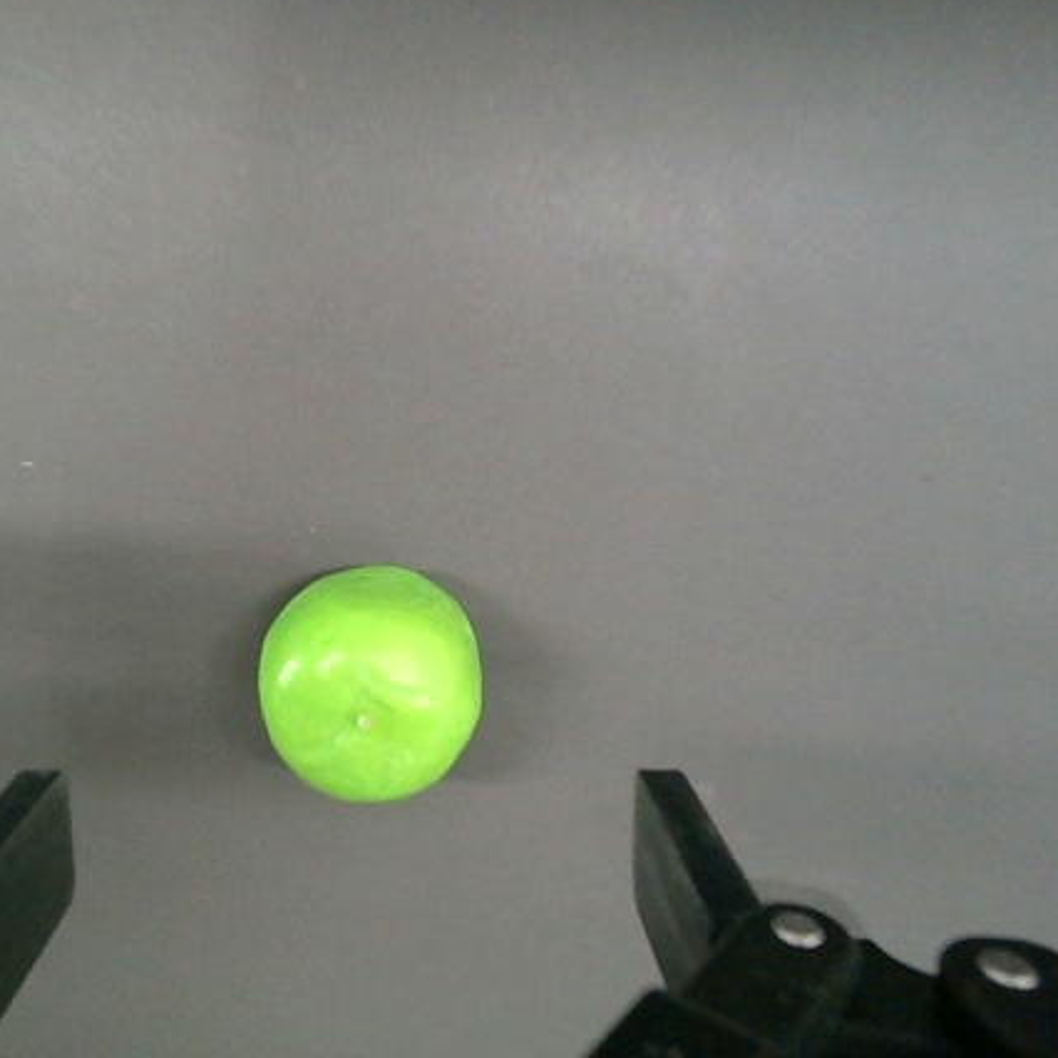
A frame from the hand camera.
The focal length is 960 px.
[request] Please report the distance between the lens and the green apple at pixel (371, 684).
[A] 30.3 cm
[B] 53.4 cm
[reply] A
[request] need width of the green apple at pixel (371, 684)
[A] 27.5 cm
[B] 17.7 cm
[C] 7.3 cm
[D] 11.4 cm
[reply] C
